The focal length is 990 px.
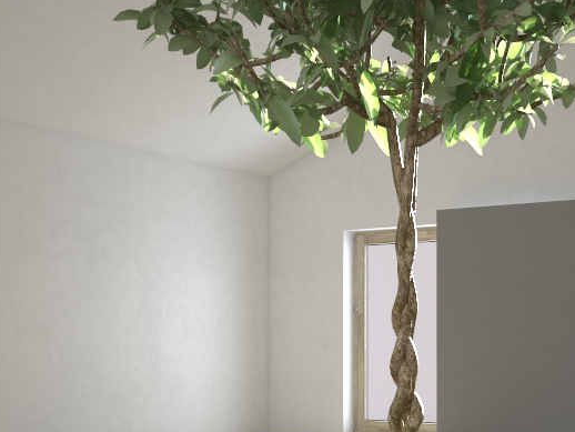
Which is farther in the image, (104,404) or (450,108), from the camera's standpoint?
(104,404)

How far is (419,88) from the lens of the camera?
1471mm

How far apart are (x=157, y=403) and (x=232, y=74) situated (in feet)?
26.6

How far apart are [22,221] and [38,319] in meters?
0.80

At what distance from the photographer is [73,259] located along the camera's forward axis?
880cm

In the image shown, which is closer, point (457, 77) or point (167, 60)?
point (457, 77)

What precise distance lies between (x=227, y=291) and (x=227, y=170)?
4.04 ft

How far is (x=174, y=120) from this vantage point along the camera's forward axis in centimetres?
915

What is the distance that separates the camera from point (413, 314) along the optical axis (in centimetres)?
152

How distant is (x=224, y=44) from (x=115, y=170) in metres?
7.67

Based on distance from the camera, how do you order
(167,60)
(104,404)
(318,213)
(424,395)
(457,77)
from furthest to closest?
1. (318,213)
2. (424,395)
3. (104,404)
4. (167,60)
5. (457,77)

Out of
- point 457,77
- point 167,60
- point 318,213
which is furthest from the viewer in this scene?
point 318,213

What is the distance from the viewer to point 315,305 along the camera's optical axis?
10.3m

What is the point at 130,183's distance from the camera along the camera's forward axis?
369 inches

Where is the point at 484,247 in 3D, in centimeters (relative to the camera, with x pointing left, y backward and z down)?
(-177, -881, 27)

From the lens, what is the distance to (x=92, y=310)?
8.90m

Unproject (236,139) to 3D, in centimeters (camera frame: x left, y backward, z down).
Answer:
(46, -982, -72)

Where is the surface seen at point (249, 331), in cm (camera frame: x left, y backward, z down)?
(40, -1045, 121)

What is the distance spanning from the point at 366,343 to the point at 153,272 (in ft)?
7.42

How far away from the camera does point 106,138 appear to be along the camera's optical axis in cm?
913

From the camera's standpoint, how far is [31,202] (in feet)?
28.0

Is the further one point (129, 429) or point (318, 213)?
point (318, 213)

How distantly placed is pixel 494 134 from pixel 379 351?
98.8 inches
